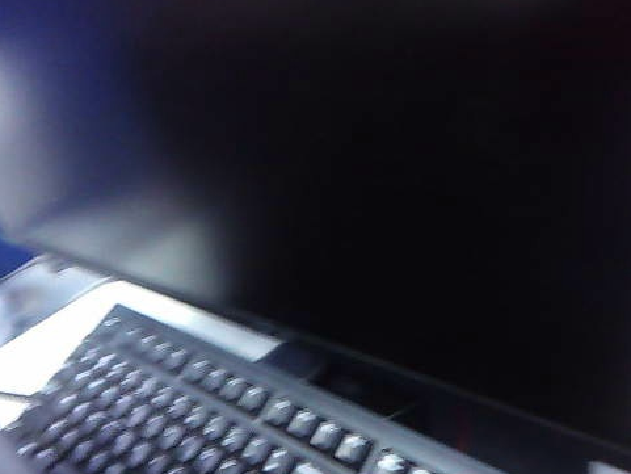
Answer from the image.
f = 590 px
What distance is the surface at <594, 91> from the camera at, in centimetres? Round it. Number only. 14
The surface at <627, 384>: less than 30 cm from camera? yes
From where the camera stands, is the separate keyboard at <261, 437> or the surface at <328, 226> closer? surface at <328, 226>
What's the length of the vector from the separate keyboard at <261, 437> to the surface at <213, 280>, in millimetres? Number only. 113
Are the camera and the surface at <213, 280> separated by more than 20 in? no
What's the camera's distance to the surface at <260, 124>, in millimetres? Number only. 224
